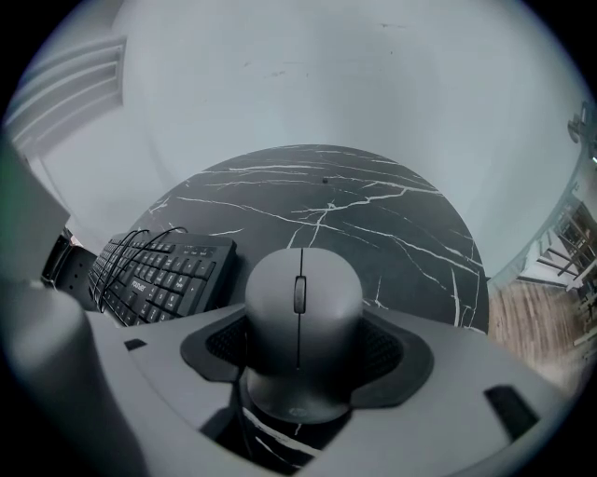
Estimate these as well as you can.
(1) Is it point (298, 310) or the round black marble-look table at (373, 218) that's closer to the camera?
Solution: Point (298, 310).
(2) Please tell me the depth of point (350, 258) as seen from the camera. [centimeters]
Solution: 15cm.
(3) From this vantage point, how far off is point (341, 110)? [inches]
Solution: 14in.
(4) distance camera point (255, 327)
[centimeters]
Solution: 8cm.
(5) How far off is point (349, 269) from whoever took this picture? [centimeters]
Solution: 9cm.
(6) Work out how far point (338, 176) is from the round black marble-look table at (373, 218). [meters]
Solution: 0.14m.
